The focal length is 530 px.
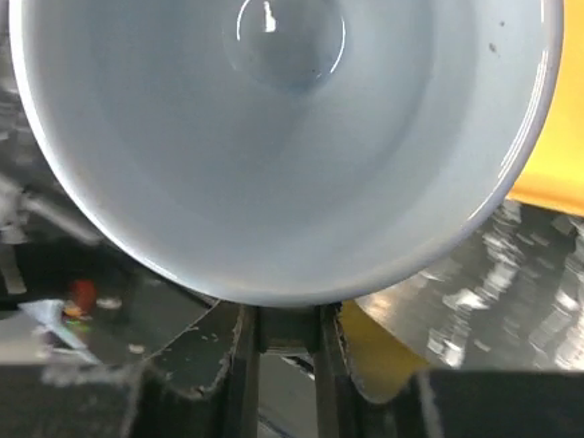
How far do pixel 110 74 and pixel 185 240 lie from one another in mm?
41

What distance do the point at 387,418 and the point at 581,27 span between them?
326 mm

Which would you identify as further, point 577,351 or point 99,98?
point 577,351

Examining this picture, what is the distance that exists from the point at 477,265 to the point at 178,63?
0.27 meters

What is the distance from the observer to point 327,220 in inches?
4.26

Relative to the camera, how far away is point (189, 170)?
4.71 inches

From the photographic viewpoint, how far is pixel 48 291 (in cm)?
52.6

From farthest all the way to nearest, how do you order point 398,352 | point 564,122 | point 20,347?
point 20,347 > point 564,122 > point 398,352

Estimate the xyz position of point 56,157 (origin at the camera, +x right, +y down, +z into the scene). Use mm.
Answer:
(-45, -12, 100)

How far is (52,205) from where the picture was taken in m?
0.60

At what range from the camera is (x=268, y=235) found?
10.7 cm

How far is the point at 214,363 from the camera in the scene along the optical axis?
8.1 cm

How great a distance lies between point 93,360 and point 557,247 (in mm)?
466

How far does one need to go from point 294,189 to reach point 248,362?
0.04 meters

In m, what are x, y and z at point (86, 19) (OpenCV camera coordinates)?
(-0.042, -0.041, 0.106)

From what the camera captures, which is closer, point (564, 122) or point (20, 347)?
point (564, 122)

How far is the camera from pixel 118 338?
1.752 feet

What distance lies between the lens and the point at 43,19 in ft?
0.32

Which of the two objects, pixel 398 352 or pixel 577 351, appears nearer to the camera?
pixel 398 352

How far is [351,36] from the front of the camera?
131mm

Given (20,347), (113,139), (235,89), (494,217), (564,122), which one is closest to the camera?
(113,139)

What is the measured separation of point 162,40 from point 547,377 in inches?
4.51

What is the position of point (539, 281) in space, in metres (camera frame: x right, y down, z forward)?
(0.151, 0.038, 0.318)
